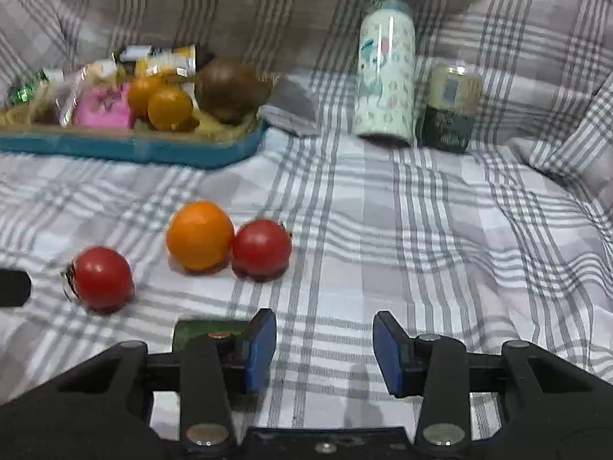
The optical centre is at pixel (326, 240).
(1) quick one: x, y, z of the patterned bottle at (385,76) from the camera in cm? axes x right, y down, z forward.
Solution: (5.9, -15.2, 39.8)
